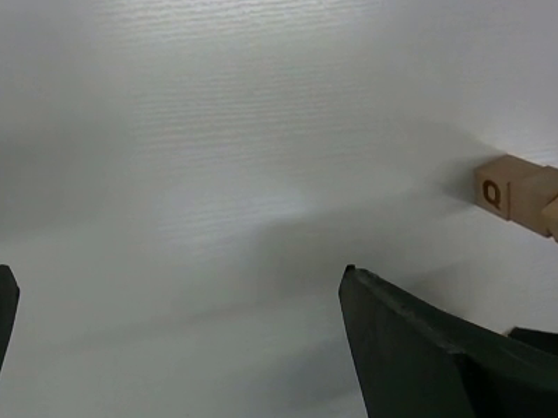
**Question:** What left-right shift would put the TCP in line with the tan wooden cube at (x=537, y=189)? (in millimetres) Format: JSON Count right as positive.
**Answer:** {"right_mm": 210}

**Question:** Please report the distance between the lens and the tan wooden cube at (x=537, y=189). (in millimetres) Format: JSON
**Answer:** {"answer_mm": 326}

